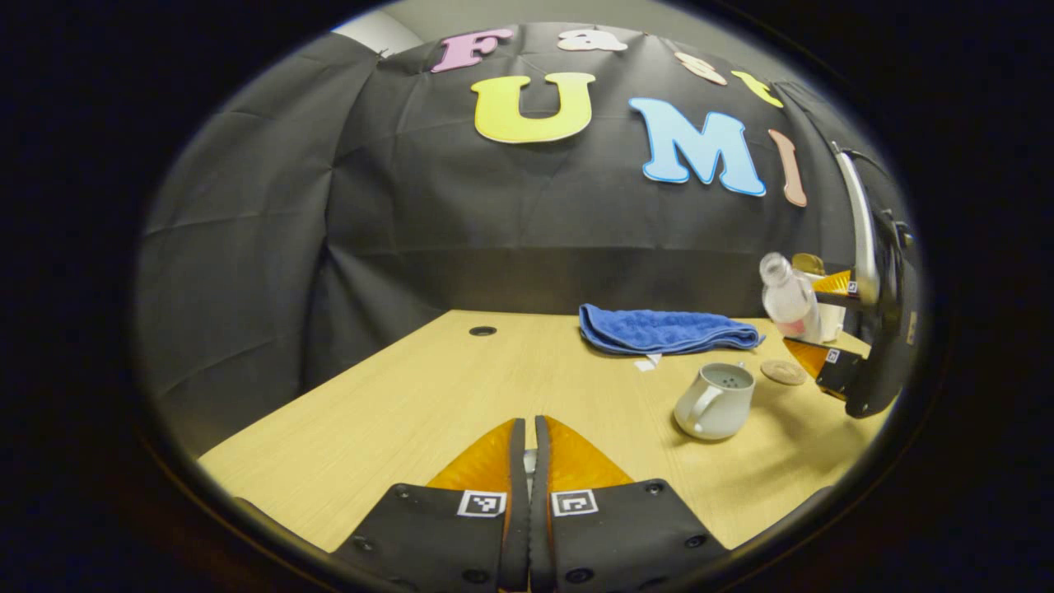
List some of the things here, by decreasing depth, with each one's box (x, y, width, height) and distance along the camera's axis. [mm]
- blue towel: [580, 304, 184, 51], 451 mm
- white ceramic mug: [674, 362, 81, 78], 176 mm

